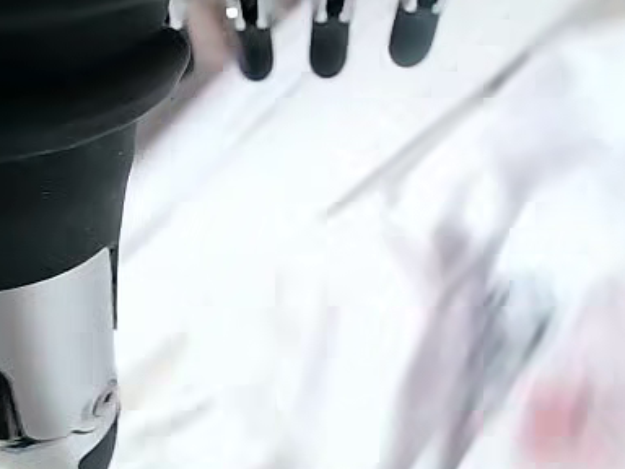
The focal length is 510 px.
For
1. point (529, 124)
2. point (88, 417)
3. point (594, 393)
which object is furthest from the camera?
point (529, 124)

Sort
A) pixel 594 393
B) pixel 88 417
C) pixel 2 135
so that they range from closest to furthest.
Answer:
1. pixel 2 135
2. pixel 88 417
3. pixel 594 393

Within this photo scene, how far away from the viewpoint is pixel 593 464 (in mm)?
206

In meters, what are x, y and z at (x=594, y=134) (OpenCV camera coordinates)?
(0.157, -0.057, 0.309)

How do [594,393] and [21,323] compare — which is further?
[594,393]

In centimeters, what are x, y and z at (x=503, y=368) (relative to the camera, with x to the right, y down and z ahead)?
(8.4, 5.9, 24.8)

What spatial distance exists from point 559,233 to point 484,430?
11.0 cm

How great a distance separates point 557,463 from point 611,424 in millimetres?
25

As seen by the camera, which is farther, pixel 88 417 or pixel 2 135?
pixel 88 417

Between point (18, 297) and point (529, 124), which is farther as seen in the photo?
point (529, 124)

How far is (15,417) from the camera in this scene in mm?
71

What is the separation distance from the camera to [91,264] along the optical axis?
0.221 ft

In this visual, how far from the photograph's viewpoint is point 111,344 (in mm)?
83

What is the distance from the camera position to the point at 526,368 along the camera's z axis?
242 mm

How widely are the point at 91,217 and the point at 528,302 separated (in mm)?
243

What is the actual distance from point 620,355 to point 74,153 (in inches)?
9.28

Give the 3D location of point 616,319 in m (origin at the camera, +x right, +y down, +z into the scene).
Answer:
(0.127, 0.035, 0.238)

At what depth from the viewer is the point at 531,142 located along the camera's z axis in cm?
33.1

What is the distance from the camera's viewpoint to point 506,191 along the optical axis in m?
0.316

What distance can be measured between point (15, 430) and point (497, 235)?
270 mm

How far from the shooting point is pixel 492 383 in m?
0.246

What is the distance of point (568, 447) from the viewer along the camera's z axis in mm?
214
